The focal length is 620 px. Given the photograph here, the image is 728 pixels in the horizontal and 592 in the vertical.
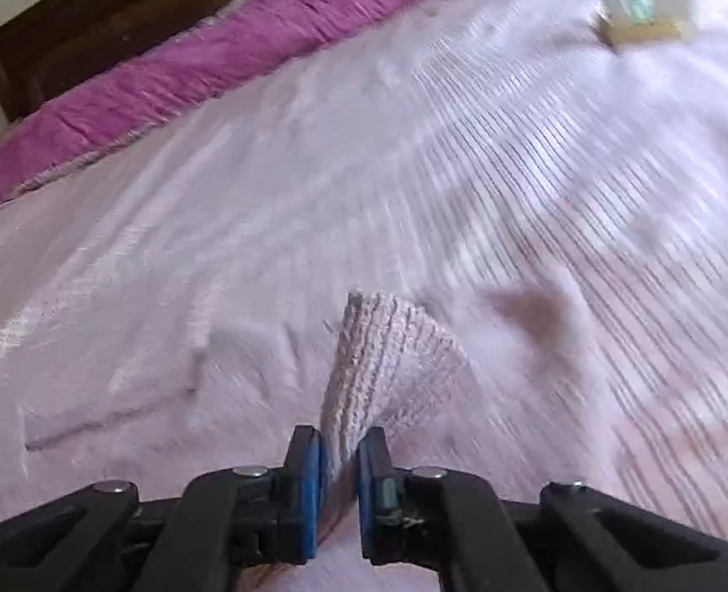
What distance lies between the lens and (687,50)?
0.548 metres

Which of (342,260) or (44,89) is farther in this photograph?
(44,89)

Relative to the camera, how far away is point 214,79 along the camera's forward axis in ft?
4.632

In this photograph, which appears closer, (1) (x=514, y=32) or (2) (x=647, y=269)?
(2) (x=647, y=269)

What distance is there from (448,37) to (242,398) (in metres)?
0.847

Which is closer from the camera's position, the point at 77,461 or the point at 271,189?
the point at 77,461

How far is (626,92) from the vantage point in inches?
18.13

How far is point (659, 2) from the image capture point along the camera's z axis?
0.641 m

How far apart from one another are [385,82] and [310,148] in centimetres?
23.3

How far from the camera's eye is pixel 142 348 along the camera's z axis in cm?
40.6

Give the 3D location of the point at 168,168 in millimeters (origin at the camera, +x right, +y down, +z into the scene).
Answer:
(-297, -195, 918)

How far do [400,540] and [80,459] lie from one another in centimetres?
28.2

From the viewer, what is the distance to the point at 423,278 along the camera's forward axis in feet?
1.166

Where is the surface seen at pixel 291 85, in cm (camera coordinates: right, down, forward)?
(-13.4, -39.4, 113.5)

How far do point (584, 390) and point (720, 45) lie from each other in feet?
1.685

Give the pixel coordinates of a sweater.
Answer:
[396, 349]

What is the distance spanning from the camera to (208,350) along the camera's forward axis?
0.348m

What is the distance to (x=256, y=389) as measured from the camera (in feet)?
1.007
